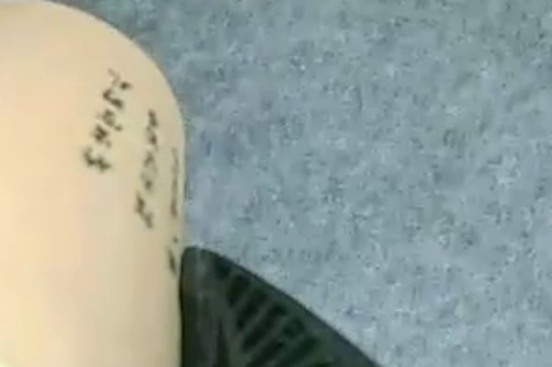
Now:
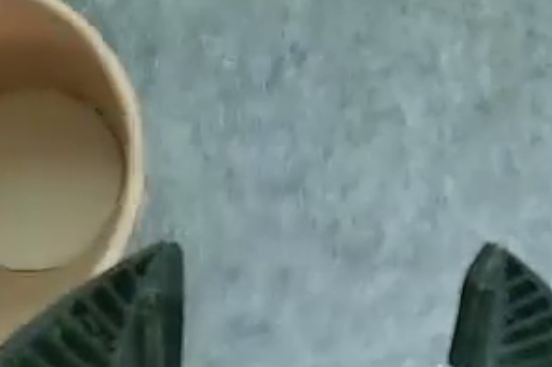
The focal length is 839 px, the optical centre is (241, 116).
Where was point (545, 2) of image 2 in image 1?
out of view
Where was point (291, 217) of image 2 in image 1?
out of view
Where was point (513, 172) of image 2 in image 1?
out of view
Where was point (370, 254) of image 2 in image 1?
out of view
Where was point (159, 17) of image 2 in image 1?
out of view
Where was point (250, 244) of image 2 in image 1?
out of view
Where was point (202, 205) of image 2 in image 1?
out of view
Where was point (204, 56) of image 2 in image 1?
out of view
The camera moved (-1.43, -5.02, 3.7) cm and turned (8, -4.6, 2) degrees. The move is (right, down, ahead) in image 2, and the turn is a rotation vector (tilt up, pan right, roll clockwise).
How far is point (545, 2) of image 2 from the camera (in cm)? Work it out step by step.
Same point in image 1: out of view, so can't triangulate
Estimated depth ≈ 25.5 cm
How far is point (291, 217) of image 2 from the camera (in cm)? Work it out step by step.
Same point in image 1: out of view, so can't triangulate
Estimated depth ≈ 24.4 cm
